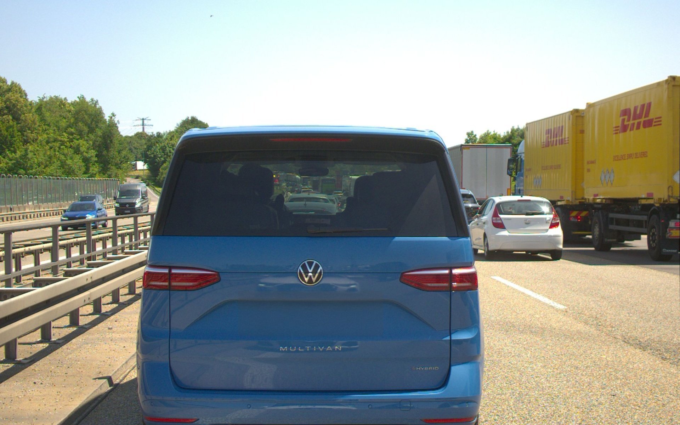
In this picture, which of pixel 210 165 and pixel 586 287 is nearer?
pixel 210 165

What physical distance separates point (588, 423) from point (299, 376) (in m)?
2.77

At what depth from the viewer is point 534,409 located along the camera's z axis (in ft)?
28.0

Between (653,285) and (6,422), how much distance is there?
14.4 metres

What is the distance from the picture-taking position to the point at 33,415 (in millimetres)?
7804

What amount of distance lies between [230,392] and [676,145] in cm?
2186

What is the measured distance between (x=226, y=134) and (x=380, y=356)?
1.60m

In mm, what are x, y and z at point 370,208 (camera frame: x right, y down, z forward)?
(166, 3, 6228)

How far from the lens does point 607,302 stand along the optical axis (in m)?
16.9

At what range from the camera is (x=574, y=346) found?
1204 centimetres

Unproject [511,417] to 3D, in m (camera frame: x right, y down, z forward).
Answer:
(1.18, 1.41, 8.24)

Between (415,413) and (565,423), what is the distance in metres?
2.31

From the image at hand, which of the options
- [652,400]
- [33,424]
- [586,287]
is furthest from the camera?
[586,287]

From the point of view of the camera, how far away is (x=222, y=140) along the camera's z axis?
6069 mm

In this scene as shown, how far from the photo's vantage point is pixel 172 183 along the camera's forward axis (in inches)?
248

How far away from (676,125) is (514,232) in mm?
4212

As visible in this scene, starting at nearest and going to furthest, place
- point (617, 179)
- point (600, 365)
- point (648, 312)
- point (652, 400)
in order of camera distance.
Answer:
1. point (652, 400)
2. point (600, 365)
3. point (648, 312)
4. point (617, 179)

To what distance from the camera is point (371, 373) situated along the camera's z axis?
6119 mm

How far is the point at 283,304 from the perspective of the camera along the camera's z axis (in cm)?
614

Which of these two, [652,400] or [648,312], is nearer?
[652,400]

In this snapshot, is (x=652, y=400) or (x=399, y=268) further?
(x=652, y=400)

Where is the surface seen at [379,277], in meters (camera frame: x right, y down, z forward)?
(0.21, 0.35, 6.14)

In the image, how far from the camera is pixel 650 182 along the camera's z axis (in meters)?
28.4
